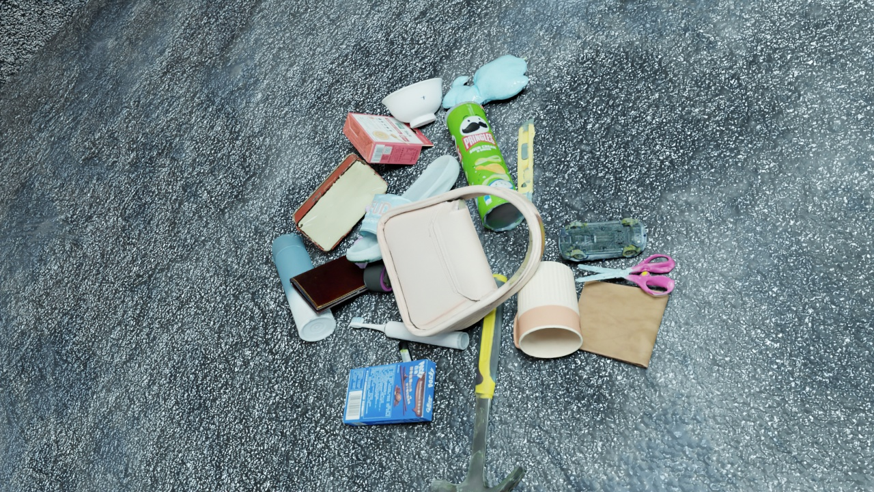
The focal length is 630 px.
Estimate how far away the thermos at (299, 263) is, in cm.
111.2
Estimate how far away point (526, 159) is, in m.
1.011
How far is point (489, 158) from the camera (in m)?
0.987
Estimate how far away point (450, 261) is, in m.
0.825
